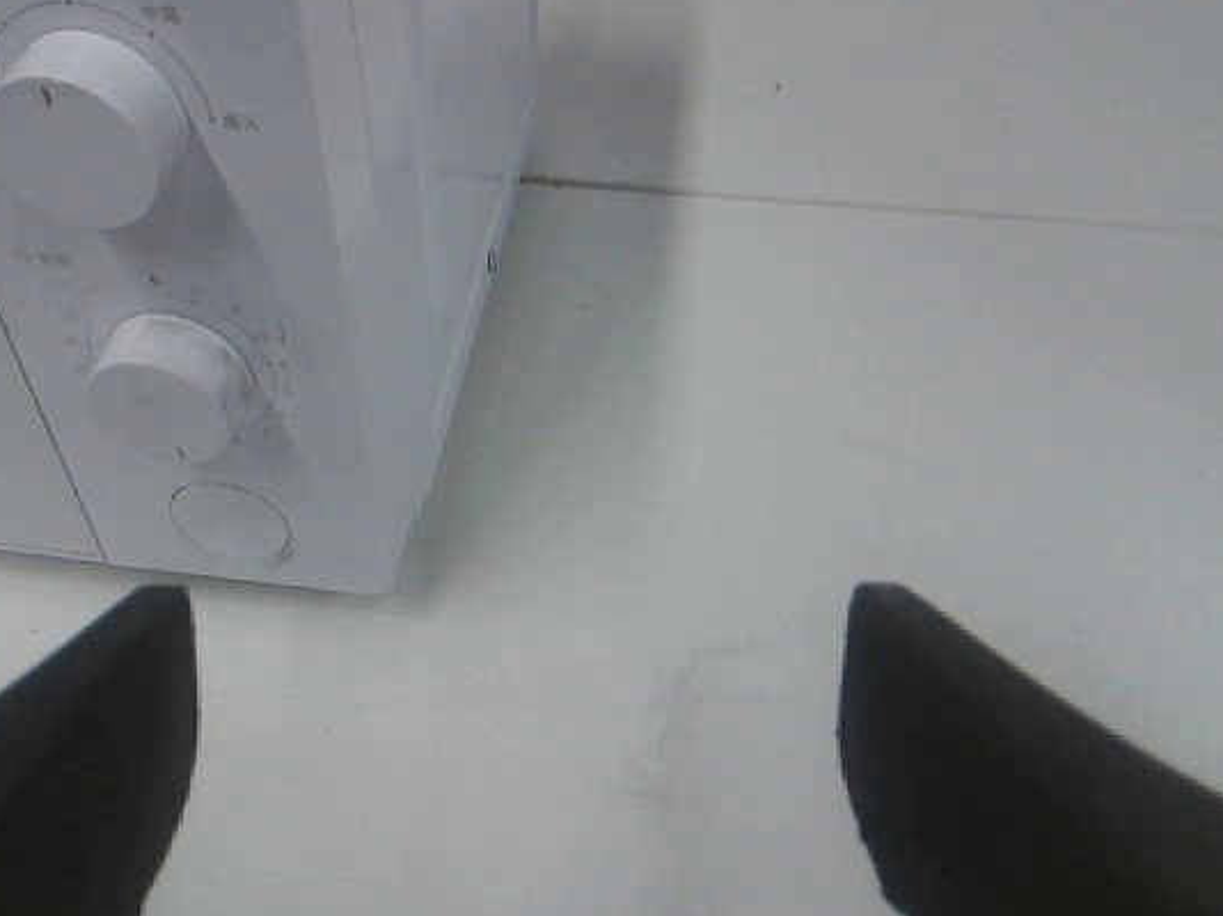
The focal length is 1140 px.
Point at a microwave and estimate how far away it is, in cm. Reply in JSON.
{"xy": [156, 136], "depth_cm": 23.1}
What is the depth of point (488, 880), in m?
0.303
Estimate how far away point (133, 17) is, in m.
0.227
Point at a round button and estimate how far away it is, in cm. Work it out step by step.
Position in the image: (227, 523)
Edges: (170, 507), (290, 537)
Apparent size = sqrt((290 - 170)**2 + (537 - 507)**2) = 124 px
Actual size ~ 3.6 cm
Depth = focal length * actual size / apparent size = 1140 * 3.6 / 124 = 33.1 cm
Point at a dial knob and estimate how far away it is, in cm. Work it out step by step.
Position in the image: (85, 124)
Edges: (32, 203), (140, 55)
Apparent size = sqrt((140 - 32)**2 + (203 - 55)**2) = 183 px
Actual size ~ 4.0 cm
Depth = focal length * actual size / apparent size = 1140 * 4.0 / 183 = 24.9 cm
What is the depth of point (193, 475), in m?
0.321
